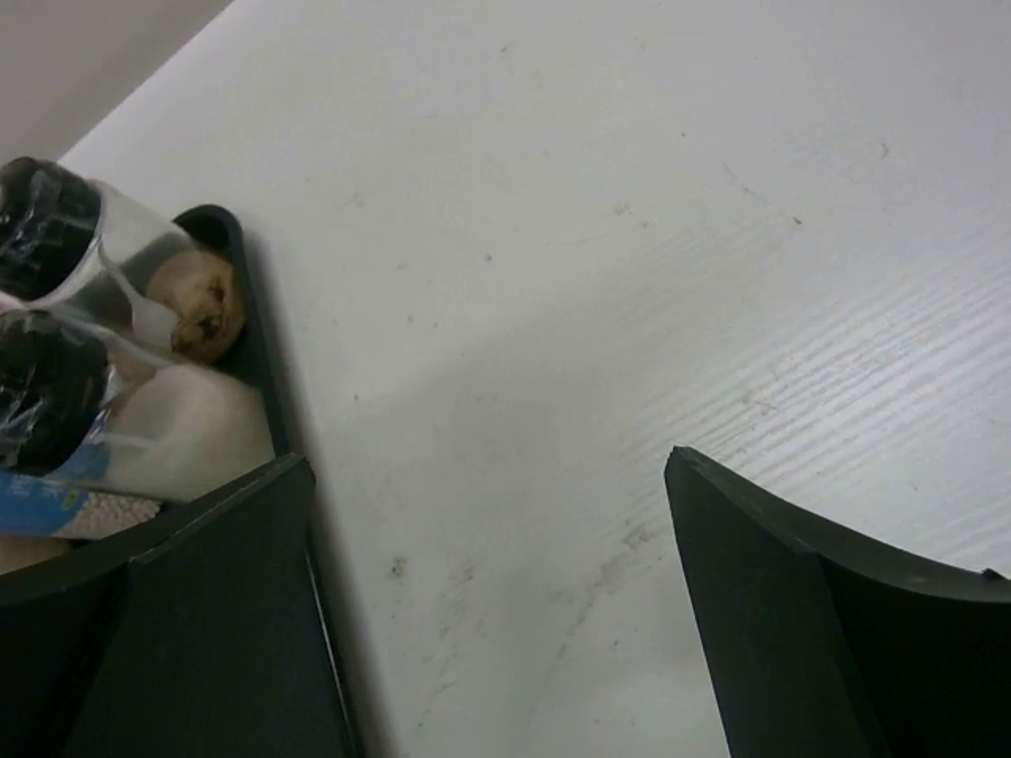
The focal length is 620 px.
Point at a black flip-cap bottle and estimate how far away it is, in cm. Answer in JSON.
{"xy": [54, 367], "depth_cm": 21.0}
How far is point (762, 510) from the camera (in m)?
0.100
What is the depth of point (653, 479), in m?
0.218
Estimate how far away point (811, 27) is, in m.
0.243
